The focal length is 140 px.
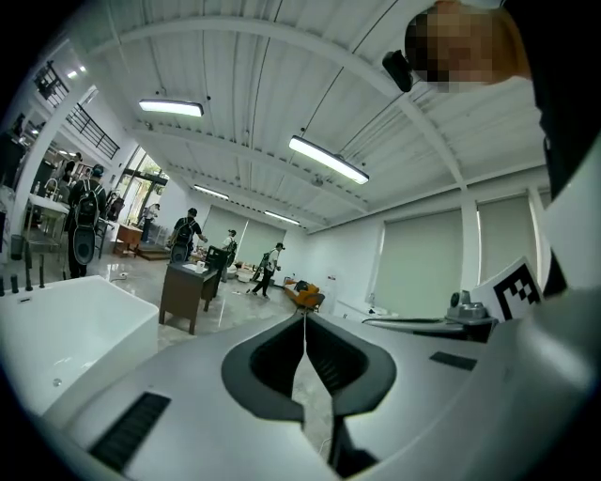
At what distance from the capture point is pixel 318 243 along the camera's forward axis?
16.802ft

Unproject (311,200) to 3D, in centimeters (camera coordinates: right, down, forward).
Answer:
(19.3, -112.0, 372.4)

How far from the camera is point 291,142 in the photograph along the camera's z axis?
154.5cm

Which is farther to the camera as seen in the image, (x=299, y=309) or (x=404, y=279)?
(x=299, y=309)

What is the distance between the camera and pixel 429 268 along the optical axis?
182.1cm

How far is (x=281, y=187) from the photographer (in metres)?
3.45

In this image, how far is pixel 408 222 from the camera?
7.975 ft

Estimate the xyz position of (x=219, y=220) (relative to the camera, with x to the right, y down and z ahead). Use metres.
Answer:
(-2.946, -0.764, 4.489)

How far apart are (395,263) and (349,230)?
1.65 metres

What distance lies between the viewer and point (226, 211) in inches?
179.03

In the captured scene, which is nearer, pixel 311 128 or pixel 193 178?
pixel 311 128

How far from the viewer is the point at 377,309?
213.4cm

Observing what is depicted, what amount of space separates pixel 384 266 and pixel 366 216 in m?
1.37

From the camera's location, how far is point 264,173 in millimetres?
2982

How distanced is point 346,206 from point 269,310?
3.12m

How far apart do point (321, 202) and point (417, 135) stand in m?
2.65

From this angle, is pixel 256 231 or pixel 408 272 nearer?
pixel 408 272

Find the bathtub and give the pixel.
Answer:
(67, 328)
